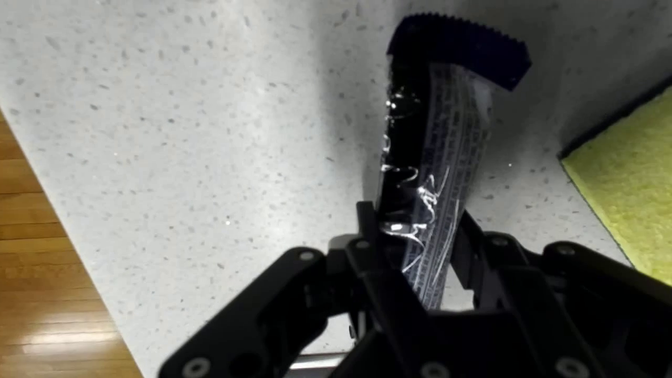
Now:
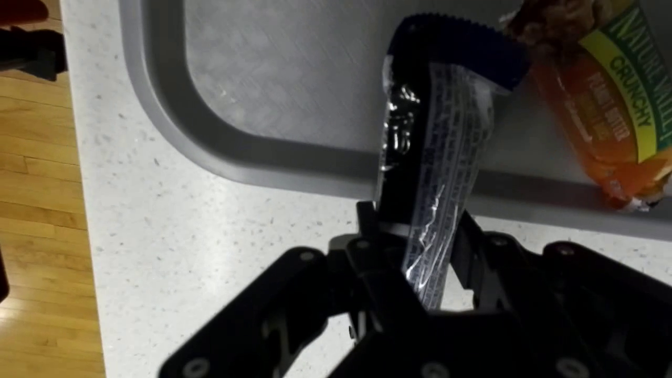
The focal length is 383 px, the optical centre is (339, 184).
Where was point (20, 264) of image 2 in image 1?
hidden
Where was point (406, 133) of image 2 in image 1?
moved
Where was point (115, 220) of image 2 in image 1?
[11, 56]
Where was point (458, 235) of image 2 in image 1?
on the gripper
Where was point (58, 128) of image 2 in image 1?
hidden
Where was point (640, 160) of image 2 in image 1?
out of view
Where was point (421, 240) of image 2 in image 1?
moved
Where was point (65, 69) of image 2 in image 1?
out of view
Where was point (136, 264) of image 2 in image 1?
[69, 125]
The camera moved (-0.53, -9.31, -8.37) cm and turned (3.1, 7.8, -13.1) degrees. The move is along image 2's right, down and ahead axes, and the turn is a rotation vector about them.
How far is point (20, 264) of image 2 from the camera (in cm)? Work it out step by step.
In image 1: hidden, so can't triangulate
Depth by eye ≈ 134.9 cm
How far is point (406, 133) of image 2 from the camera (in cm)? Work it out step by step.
In image 1: it moved, so can't triangulate
Depth by eye ≈ 13.6 cm
